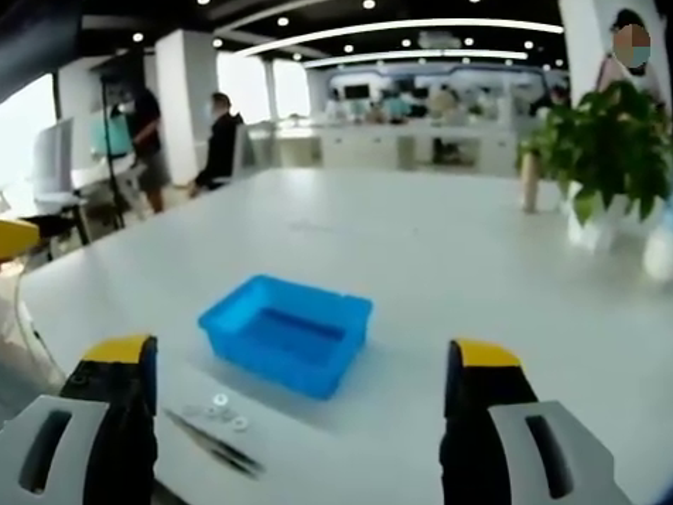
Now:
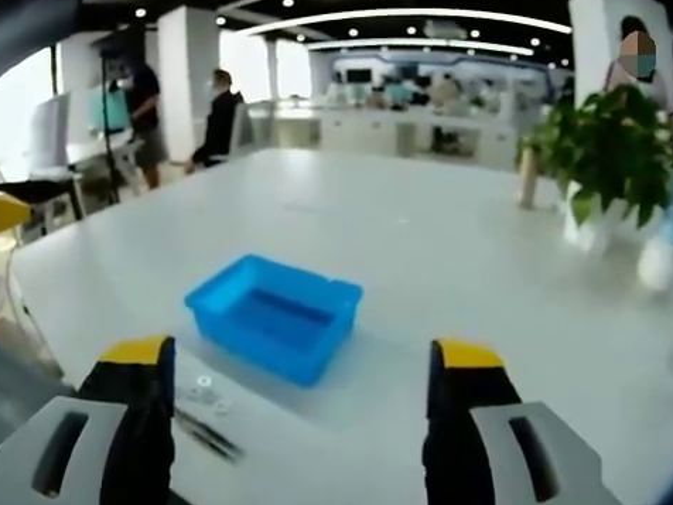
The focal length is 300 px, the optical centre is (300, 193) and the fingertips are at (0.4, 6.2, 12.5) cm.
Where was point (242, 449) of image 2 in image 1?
[261, 464]
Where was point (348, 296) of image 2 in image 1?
[359, 310]
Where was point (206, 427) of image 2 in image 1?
[225, 444]
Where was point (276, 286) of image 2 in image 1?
[288, 305]
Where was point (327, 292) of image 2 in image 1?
[338, 307]
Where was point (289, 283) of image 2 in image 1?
[300, 301]
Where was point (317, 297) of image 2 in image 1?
[329, 313]
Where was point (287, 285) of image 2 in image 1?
[299, 303]
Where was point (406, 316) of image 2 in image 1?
[417, 325]
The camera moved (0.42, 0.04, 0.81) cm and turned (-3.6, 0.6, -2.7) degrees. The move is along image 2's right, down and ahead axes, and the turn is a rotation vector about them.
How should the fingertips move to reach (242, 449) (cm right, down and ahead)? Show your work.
Same point in image 1: (261, 464)
Lens distortion: too large to triangulate
Depth ≈ 18.3 cm
Right of the camera ≈ -5.0 cm
Down from the camera ≈ 21.7 cm
Offset = (right, down, depth) - fingertips = (-5.0, 21.7, 18.3) - (0.4, 6.2, 12.5) = (-5.4, 15.5, 5.8) cm
Is that point where the fingertips would close? no
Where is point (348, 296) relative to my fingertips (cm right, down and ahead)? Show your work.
Same point in image 1: (359, 310)
Lens distortion: small
Corrected for the turn = (359, 310) rotated by (3.6, -0.6, 2.7) degrees = (349, 291)
Parallax in y = 291 - 296 = -5 px, too small to triangulate
Depth ≈ 32.9 cm
Right of the camera ≈ 5.5 cm
Down from the camera ≈ 11.8 cm
Offset = (right, down, depth) - fingertips = (5.5, 11.8, 32.9) - (0.4, 6.2, 12.5) = (5.1, 5.6, 20.4) cm
Is that point where the fingertips would close? no
